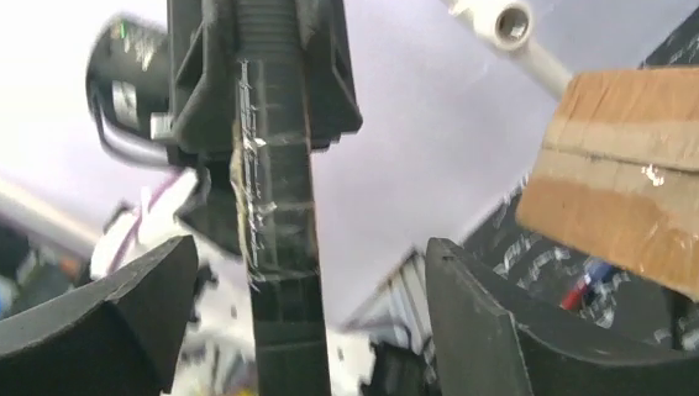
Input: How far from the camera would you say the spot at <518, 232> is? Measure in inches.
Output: 29.0 in, roughly.
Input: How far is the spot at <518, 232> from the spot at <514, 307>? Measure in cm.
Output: Straight line: 67.5 cm.
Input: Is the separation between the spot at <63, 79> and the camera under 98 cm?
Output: yep
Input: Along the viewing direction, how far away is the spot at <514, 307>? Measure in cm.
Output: Looks like 9.3 cm.
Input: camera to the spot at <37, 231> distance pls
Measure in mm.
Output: Estimated at 764 mm.
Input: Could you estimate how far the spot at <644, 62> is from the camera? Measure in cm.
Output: Somewhere near 72.2 cm.
